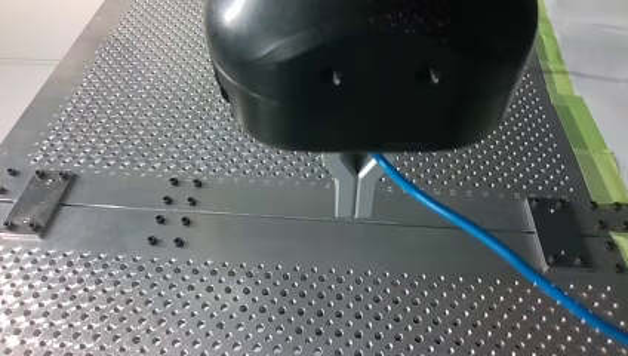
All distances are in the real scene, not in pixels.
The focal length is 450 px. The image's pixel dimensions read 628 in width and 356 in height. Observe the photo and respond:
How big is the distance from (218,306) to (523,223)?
1.209ft

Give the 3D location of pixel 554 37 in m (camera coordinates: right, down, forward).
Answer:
(0.419, -0.274, 0.804)

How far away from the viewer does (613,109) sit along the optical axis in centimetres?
68.7

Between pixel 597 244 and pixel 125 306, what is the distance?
1.747 feet

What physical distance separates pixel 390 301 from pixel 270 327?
128 mm

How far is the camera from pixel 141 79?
0.713 meters

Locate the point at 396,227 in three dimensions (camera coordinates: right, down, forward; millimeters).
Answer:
(92, 43, 538)

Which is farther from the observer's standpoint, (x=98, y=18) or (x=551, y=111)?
(x=98, y=18)

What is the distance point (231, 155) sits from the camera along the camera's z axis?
24.05 inches

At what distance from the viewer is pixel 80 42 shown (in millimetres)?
776

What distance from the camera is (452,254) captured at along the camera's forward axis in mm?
516

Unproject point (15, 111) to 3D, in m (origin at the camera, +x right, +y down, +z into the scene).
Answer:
(-0.450, -0.119, 0.668)

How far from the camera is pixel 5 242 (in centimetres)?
51.8

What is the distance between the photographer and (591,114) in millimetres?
675

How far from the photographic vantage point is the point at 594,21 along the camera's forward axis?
2.808 ft

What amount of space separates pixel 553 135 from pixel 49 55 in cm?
81.1

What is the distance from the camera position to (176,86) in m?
0.703

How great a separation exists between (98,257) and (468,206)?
0.440 meters

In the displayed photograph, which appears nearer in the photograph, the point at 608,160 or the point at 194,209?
the point at 194,209

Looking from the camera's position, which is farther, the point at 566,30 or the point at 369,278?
the point at 566,30

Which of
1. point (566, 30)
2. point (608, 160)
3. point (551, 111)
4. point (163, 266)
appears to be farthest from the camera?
point (566, 30)

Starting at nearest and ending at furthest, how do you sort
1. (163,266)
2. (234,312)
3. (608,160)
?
(234,312)
(163,266)
(608,160)

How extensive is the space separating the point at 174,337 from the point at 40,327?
5.39 inches
